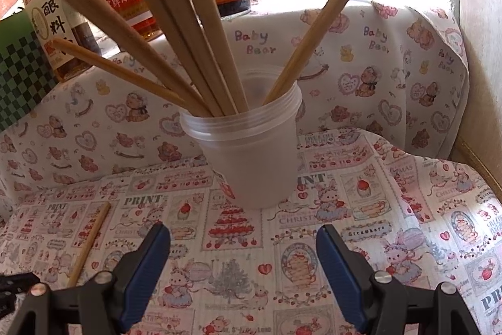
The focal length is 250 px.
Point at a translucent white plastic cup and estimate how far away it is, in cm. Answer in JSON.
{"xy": [251, 150], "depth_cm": 17.2}
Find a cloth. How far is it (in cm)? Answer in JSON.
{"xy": [242, 322], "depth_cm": 14.7}
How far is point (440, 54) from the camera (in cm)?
20.6
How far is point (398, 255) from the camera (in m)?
0.15
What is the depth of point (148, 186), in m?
0.28
